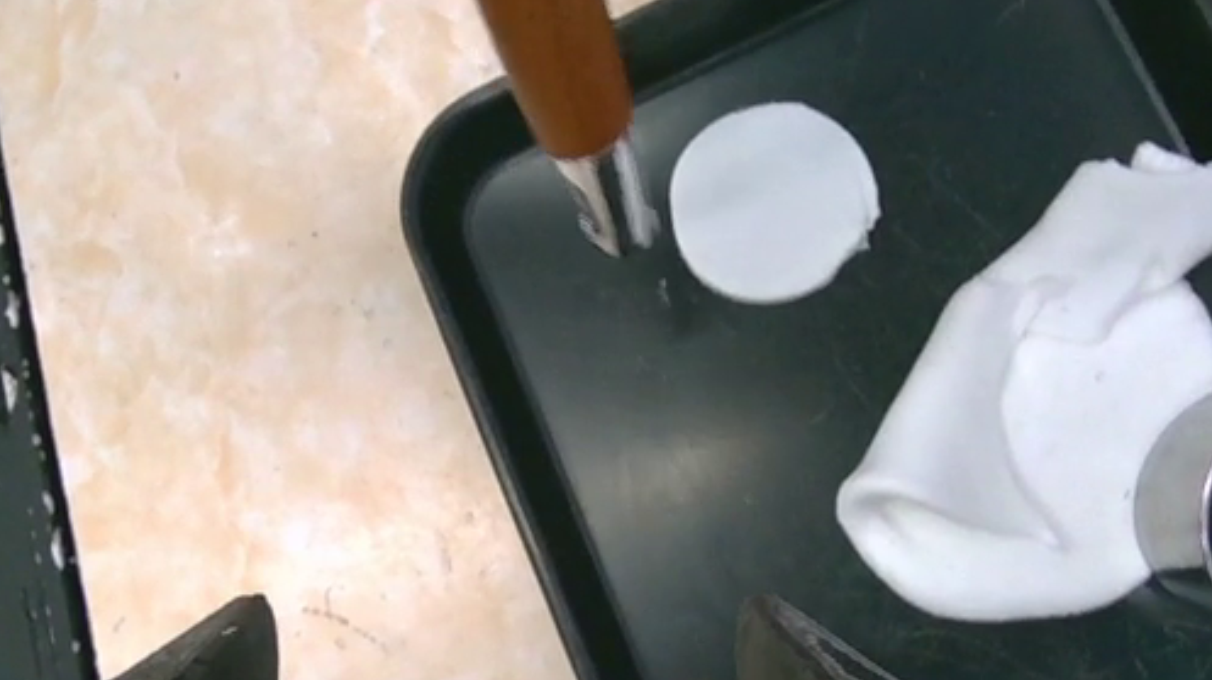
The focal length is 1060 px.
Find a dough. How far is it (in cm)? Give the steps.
Pixel: (776, 198)
Opposite edges: (673, 228), (874, 178)
Size in pixels = √((874 − 673)² + (228 − 178)²) = 207 px
Physical size ≈ 6.4 cm
Distance = focal length × physical size / size in pixels = 1060 × 6.4 / 207 = 32.8 cm
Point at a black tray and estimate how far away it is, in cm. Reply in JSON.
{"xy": [991, 23], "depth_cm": 32.6}
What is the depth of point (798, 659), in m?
0.120
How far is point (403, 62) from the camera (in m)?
0.370
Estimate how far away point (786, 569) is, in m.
0.326
